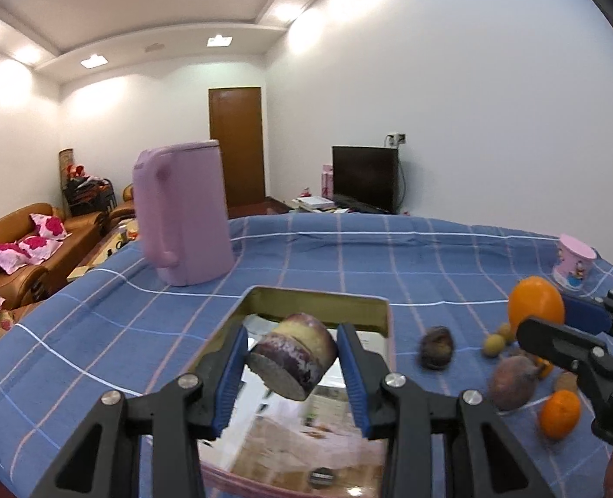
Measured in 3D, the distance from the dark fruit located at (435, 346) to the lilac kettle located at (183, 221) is 0.353 m.
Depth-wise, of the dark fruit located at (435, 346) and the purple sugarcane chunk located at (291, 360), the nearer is the purple sugarcane chunk.
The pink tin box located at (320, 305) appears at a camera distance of 0.277 m.
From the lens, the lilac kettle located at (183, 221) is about 0.350 m away.
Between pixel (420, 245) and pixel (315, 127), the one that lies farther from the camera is pixel (315, 127).
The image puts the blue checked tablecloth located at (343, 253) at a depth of 0.455 m.
